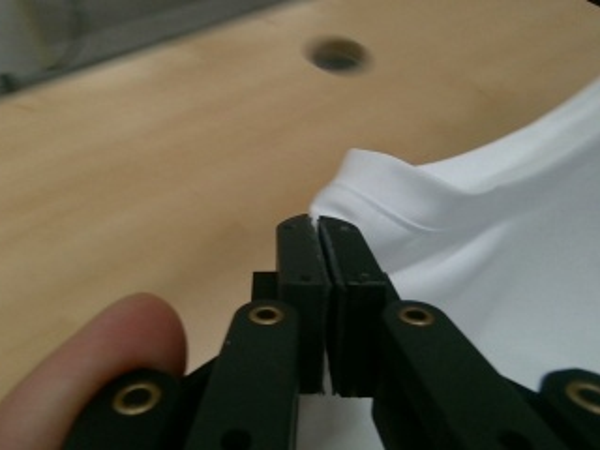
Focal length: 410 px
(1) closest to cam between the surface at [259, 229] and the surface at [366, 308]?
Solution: surface at [366, 308]
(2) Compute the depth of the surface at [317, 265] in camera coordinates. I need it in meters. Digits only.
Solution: 0.084
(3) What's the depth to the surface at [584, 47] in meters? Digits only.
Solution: 0.348
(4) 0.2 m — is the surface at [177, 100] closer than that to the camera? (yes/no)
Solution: No.
